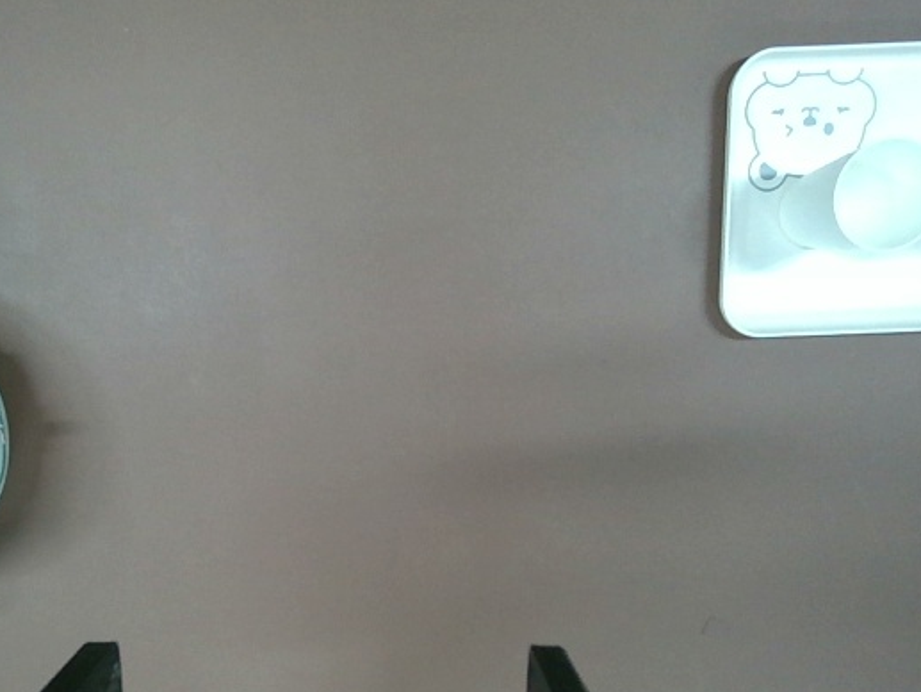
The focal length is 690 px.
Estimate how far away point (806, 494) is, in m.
0.594
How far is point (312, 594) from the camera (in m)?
0.606
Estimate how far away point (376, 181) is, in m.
0.551
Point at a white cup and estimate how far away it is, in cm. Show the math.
Pixel: (866, 200)
Endpoints: (855, 152), (855, 248)
Size in the image = 248 - 152 = 96 px
Actual size: about 6.6 cm
Distance from the camera = focal length * actual size / size in the image = 690 * 6.6 / 96 = 47.4 cm
